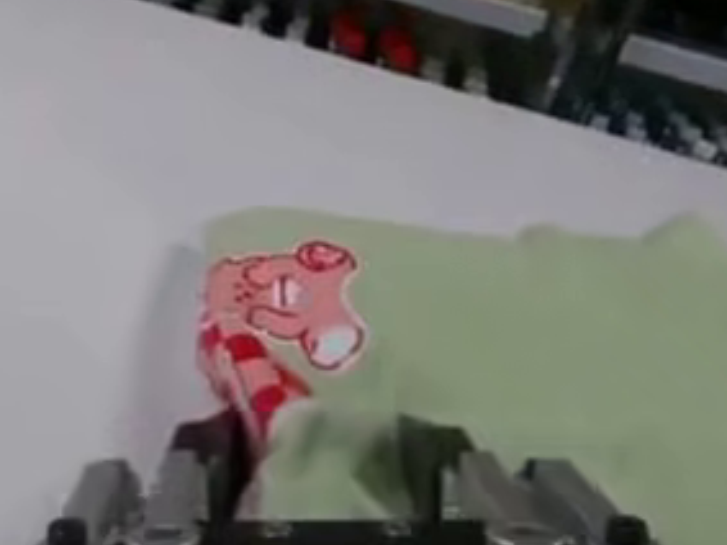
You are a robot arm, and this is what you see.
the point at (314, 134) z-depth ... 43.2 centimetres
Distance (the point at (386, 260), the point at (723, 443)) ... 13.7 centimetres
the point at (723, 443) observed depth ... 31.8 centimetres
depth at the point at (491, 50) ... 144.4 centimetres
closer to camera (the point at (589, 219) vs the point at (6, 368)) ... the point at (6, 368)
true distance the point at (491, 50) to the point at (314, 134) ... 108.3 centimetres
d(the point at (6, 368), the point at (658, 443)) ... 22.0 centimetres
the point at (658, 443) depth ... 30.9 centimetres
